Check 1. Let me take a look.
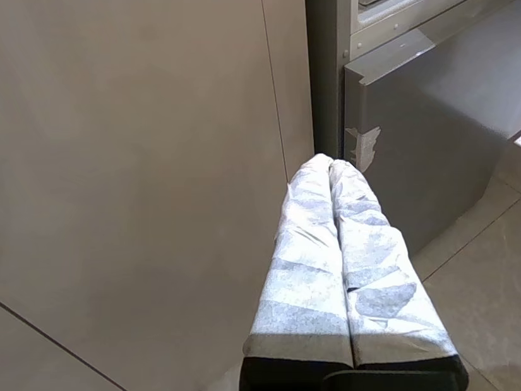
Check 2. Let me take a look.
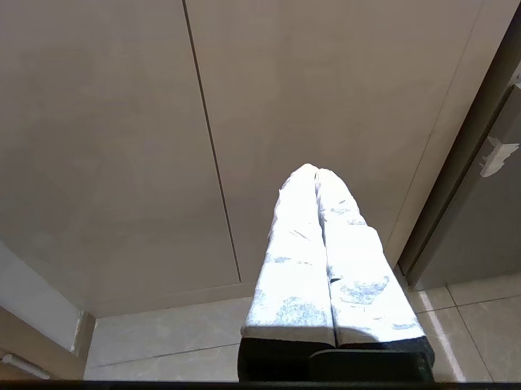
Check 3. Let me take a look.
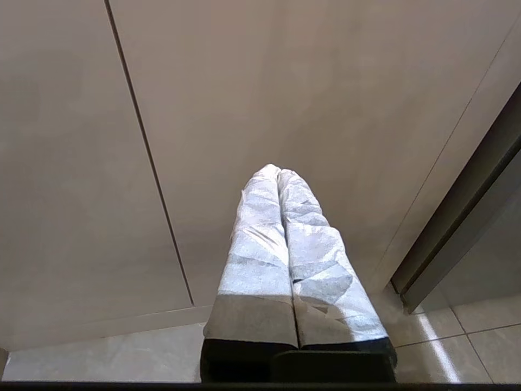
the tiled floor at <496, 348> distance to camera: 0.959 m
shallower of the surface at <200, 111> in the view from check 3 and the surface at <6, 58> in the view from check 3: The surface at <6, 58> in the view from check 3
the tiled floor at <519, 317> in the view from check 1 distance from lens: 1.123 m
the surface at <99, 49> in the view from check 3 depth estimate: 0.359 m
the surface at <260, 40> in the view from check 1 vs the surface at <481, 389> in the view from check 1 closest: The surface at <260, 40> in the view from check 1
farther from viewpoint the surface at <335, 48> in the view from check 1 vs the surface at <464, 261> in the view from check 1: The surface at <464, 261> in the view from check 1
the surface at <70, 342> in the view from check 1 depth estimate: 0.697 m
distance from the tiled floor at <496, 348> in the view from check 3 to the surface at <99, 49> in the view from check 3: 1.144 m
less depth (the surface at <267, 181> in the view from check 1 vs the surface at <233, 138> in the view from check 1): The surface at <233, 138> in the view from check 1
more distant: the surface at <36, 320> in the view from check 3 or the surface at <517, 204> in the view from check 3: The surface at <36, 320> in the view from check 3
